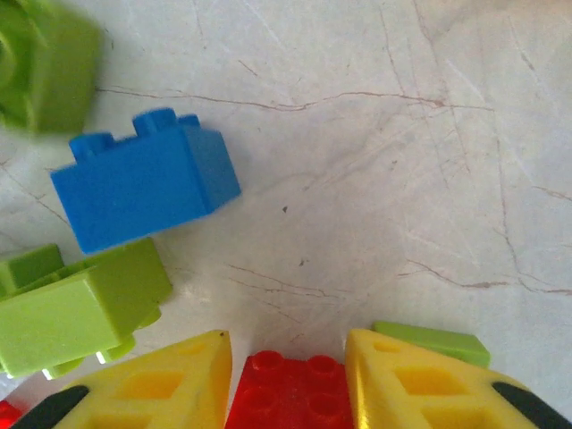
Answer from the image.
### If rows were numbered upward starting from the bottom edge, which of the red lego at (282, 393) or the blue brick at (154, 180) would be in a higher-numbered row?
the blue brick

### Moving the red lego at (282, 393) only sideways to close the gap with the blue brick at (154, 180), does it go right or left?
left

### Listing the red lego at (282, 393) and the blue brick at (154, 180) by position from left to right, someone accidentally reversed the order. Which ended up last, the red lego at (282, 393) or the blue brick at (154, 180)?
the blue brick

